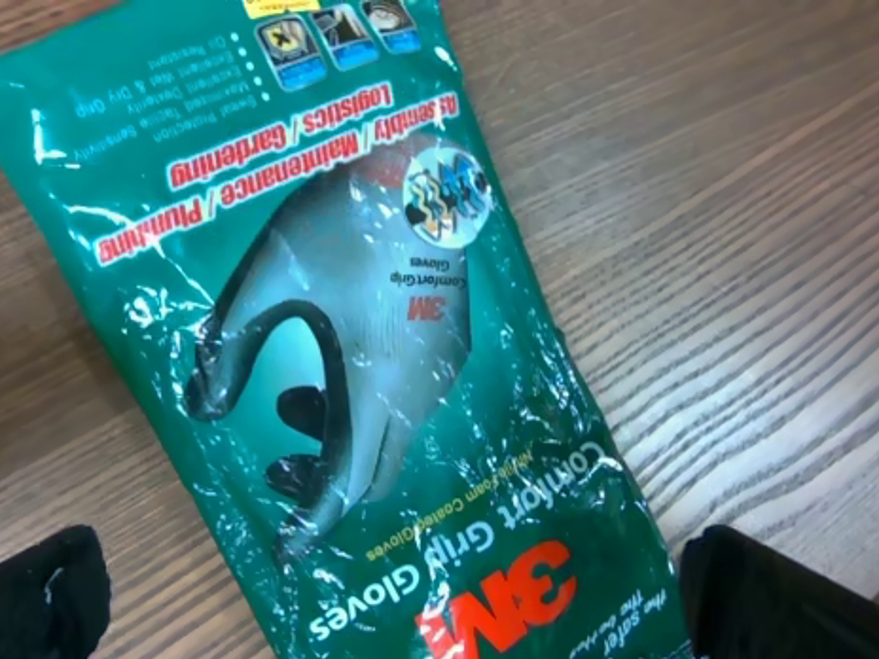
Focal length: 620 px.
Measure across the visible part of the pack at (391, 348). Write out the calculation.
Physical size: about 12.3 cm
Opposite edges: (163, 444), (539, 287)
Size in the image = sqrt((539 - 163)^2 + (444 - 287)^2) = 407 px
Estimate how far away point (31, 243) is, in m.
0.173
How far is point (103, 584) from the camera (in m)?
0.096
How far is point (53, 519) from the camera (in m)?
0.176
